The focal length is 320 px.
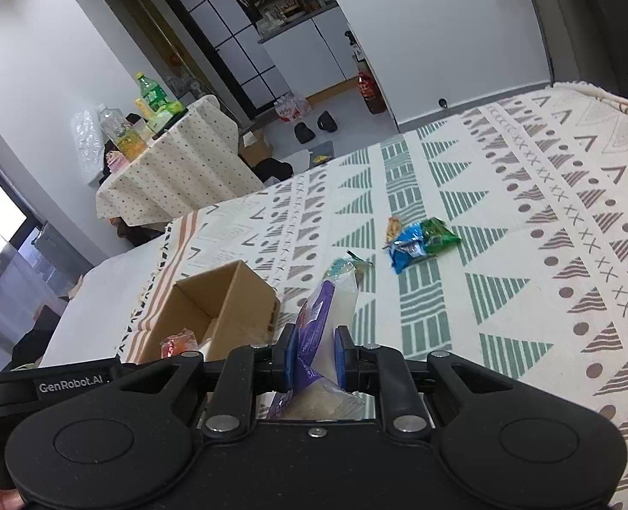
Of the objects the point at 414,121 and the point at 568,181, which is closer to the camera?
the point at 568,181

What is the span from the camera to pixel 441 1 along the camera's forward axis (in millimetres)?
998

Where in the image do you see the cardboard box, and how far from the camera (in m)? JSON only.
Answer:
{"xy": [240, 298], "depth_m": 0.380}

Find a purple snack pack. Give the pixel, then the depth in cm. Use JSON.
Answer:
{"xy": [320, 322], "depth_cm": 13.5}

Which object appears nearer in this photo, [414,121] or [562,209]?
[562,209]

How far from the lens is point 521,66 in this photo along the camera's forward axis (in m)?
1.129

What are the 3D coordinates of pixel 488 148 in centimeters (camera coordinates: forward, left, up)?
(45.6, -29.2, 17.9)

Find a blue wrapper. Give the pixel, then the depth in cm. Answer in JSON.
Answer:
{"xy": [409, 247], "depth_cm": 38.2}

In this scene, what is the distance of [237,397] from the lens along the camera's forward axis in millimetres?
67

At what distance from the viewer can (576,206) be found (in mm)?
298

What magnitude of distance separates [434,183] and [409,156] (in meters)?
0.115

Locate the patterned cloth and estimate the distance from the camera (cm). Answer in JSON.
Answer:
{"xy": [522, 272], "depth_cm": 29.8}

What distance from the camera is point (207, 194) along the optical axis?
1.003 meters

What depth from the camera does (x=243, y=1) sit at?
2.272 metres

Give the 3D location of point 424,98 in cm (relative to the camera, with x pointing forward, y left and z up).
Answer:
(138.8, -54.8, 78.4)

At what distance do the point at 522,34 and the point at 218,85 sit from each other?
297.4cm

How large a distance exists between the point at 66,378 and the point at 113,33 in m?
2.082

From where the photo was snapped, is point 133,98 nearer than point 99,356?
No

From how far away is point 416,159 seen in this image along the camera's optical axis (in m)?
0.547

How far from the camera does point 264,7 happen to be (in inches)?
91.17

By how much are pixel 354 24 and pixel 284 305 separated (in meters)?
1.335
